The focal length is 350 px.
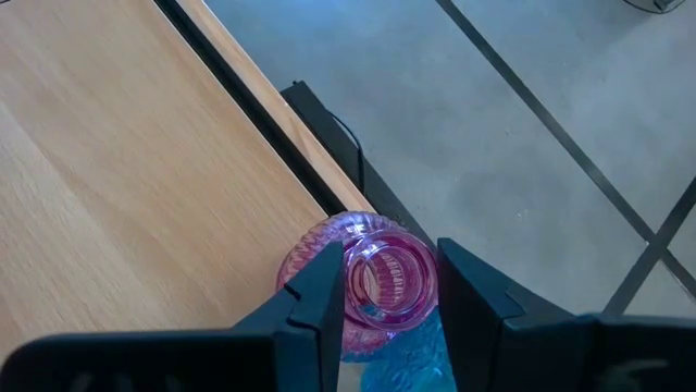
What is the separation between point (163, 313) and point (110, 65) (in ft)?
0.53

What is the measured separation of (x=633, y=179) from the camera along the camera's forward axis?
1629mm

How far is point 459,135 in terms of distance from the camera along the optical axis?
141.6 cm

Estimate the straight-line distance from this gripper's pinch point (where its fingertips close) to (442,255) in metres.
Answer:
0.02

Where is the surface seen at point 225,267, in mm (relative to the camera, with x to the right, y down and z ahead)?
(-79, 43, 215)

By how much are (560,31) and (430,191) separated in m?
1.21

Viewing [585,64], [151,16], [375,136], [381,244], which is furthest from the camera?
[585,64]

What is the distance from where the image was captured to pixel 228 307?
0.21m

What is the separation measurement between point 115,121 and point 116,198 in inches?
1.99

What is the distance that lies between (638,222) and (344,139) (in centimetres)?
155.7

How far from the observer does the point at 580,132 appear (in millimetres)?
1614

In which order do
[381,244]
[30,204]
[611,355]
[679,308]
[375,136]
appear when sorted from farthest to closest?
[679,308] > [375,136] > [30,204] > [381,244] > [611,355]

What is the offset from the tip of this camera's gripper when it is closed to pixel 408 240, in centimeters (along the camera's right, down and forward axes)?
(0.9, -0.2, 2.3)

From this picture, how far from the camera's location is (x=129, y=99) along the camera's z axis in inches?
8.89

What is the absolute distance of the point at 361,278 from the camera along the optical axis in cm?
12.6

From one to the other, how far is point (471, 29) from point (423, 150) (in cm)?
69.5

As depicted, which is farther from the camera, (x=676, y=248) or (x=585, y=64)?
(x=585, y=64)

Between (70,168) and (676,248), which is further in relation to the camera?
(676,248)

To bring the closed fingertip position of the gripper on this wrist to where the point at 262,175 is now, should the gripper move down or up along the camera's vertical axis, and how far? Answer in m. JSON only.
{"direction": "up", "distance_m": 0.032}

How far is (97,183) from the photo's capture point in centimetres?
20.8

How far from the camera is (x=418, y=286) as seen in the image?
0.12 meters

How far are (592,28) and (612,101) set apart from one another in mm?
432

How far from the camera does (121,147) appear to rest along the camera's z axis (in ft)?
0.71

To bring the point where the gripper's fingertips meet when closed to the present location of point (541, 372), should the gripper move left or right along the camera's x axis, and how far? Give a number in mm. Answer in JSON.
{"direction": "right", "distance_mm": 17}

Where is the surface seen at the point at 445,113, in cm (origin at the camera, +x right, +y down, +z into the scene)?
(36.6, -33.3, 142.6)

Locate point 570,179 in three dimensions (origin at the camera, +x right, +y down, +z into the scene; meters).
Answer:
(0.932, -0.074, 1.517)

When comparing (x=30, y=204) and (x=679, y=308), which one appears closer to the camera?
(x=30, y=204)
